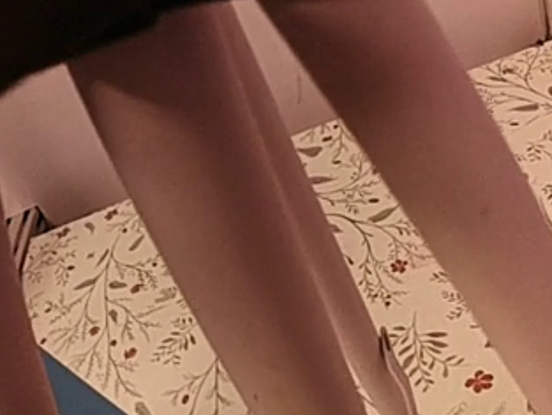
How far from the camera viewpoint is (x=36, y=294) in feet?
1.929

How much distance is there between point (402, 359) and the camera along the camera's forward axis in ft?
1.252

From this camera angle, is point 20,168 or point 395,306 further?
point 20,168

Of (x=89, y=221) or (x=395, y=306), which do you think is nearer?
(x=395, y=306)

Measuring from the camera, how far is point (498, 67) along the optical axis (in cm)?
65.0

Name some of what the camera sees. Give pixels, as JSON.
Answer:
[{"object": "tripod legs", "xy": [450, 200]}]

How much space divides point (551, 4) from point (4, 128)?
28.39 inches

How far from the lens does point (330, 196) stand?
55.7cm

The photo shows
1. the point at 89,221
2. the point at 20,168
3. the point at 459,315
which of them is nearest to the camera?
the point at 459,315

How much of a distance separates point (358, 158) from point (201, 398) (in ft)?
0.961

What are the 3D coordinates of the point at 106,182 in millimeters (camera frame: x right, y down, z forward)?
(-218, -30, 753)

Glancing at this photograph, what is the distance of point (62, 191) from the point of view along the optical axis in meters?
0.753

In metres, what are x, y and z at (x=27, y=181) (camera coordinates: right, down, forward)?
(-0.325, -0.032, 0.740)

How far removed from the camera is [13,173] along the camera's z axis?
732 millimetres

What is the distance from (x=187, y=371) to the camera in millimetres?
436

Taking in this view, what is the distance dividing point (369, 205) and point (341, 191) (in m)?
0.040

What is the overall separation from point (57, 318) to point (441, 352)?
35.7 centimetres

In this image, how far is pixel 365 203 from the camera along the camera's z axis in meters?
0.530
